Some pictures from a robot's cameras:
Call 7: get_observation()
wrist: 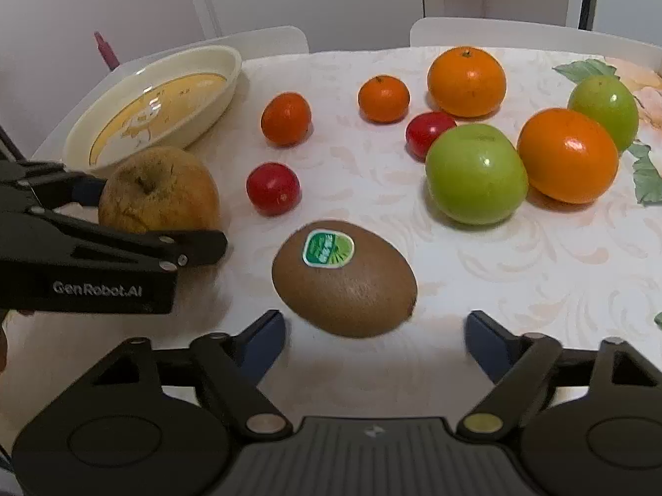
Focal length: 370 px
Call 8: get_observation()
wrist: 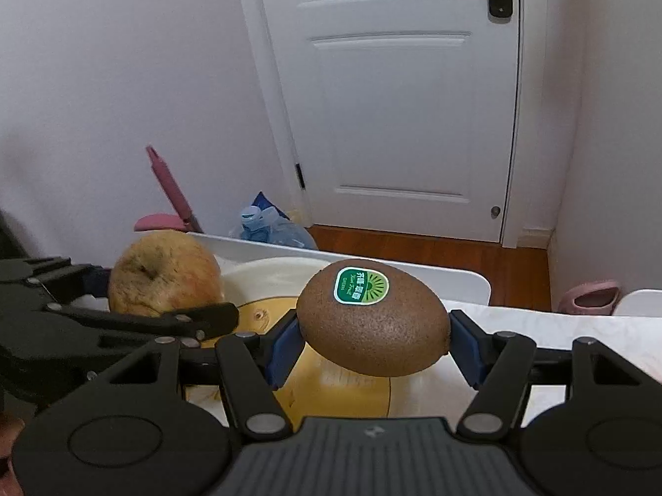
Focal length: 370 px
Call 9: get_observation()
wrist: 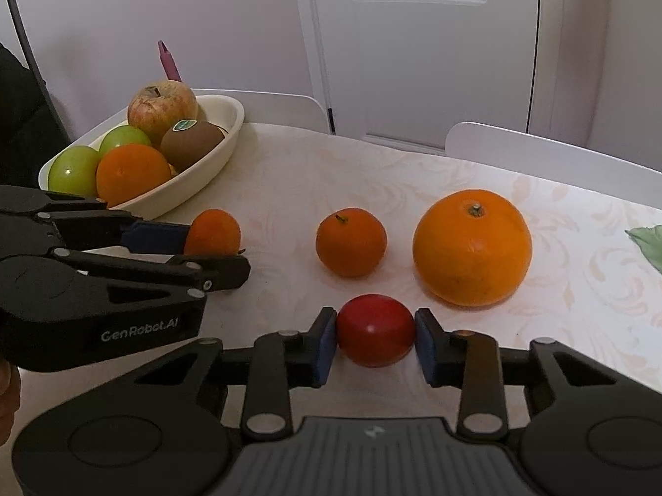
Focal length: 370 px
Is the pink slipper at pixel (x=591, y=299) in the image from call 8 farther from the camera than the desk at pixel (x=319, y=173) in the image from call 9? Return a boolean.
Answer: true
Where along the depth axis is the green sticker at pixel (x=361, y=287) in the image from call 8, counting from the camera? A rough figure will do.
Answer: about 13 cm
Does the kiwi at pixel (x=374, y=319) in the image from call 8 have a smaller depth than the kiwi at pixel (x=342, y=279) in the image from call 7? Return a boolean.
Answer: true
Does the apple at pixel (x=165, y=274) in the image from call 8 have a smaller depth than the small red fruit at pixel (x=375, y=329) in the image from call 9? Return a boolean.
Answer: false
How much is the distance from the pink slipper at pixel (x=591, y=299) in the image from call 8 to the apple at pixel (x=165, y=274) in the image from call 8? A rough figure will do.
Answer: about 67 cm
